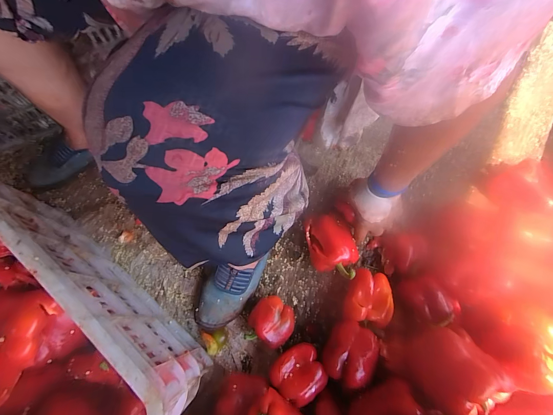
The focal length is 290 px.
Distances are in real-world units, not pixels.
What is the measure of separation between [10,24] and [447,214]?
0.790 m

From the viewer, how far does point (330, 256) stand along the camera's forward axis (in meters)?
0.544

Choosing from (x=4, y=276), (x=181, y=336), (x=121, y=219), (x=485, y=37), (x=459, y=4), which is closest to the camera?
(x=459, y=4)

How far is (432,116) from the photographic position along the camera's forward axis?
0.246 meters

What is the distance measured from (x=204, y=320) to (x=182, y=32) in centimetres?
51.4

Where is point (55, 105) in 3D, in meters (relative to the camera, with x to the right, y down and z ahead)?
(-0.377, -0.174, 0.489)

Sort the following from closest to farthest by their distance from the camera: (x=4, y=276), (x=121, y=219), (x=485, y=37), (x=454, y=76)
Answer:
(x=485, y=37) < (x=454, y=76) < (x=4, y=276) < (x=121, y=219)

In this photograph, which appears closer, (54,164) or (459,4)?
(459,4)

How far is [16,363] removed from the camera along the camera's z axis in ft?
1.050

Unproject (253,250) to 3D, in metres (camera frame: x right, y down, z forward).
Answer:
(-0.022, 0.041, 0.271)

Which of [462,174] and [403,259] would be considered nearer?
[403,259]

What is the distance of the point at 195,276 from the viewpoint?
598mm

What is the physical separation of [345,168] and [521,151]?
1.450 ft

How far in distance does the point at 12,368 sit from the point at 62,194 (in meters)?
0.424

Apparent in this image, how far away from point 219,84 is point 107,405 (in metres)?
0.392

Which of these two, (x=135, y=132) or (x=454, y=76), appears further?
(x=454, y=76)

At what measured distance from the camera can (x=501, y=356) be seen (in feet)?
1.303

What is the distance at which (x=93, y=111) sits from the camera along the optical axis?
16.7 centimetres

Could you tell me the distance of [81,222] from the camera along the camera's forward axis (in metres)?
0.620

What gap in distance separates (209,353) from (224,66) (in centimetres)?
51.1

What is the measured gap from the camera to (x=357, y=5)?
0.464ft

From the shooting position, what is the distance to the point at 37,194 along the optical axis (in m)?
0.621

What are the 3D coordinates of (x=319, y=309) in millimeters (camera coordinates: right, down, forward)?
(87, 207, 583)
